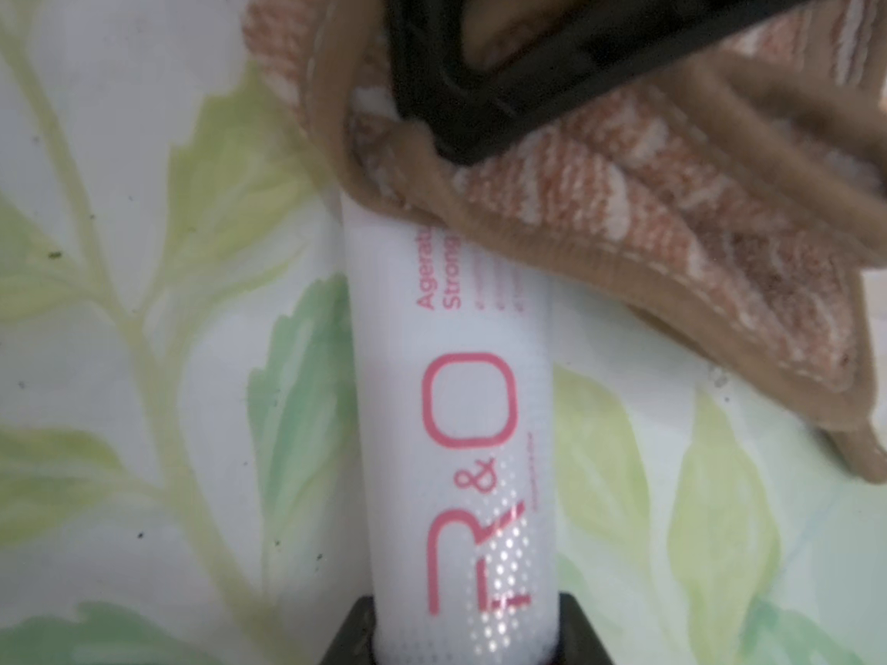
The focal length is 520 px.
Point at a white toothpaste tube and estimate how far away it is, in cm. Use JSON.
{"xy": [447, 306], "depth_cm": 8.3}
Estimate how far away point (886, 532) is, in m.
0.12
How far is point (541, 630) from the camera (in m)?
0.08
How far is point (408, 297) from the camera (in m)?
0.08
